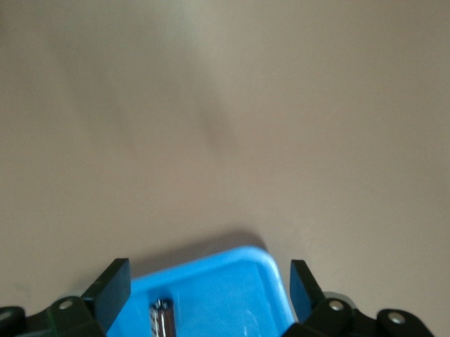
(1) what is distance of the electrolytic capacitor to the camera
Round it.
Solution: 33 cm
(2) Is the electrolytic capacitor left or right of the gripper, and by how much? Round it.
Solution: Left: 7 cm
